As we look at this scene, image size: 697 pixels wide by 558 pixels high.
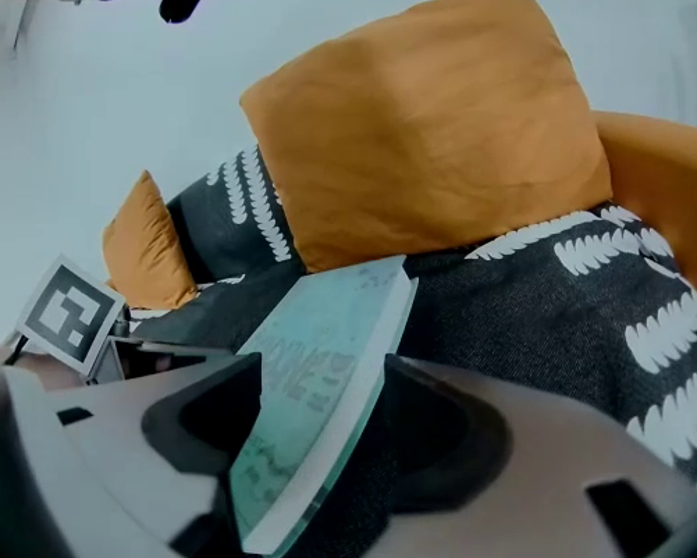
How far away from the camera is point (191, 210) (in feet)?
1.493

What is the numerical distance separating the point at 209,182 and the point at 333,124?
39.1 centimetres

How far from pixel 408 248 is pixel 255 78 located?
475mm

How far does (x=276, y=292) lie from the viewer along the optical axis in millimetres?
346

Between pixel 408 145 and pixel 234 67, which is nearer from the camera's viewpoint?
pixel 408 145

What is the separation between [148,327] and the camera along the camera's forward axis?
1.328 feet

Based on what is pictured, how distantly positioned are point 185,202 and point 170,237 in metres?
0.113

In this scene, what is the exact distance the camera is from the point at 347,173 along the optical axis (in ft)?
0.790

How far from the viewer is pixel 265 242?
44.1 centimetres

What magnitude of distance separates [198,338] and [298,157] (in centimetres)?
33.6

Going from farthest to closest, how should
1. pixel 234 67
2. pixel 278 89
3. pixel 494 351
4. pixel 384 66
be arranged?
pixel 234 67
pixel 278 89
pixel 384 66
pixel 494 351

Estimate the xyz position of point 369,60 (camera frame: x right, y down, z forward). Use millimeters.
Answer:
(32, -256, 172)

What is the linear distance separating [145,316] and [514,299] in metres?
0.809

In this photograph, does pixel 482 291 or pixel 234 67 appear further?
pixel 234 67

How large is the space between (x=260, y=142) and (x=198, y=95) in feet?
1.080

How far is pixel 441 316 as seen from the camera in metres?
0.197

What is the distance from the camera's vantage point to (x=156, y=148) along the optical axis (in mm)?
407

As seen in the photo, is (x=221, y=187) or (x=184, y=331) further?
(x=221, y=187)

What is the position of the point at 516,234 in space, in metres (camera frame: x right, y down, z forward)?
(0.216, -0.050, 0.229)

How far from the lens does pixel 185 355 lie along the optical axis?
0.494 ft

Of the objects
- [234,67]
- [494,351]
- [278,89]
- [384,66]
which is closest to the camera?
[494,351]

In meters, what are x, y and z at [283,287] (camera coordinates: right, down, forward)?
(-0.114, 0.016, 0.357)

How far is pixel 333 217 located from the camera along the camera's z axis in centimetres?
28.0
